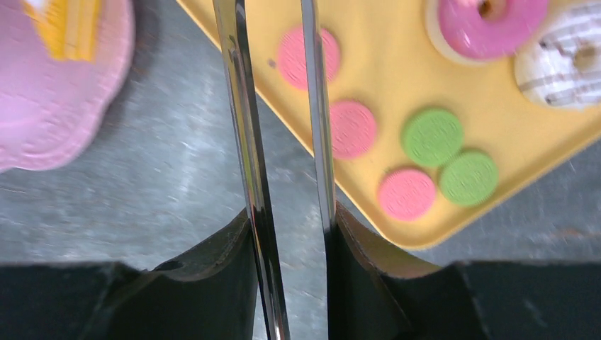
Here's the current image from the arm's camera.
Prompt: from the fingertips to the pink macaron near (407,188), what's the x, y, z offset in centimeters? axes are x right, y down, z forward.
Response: [8.7, -0.4, 9.1]

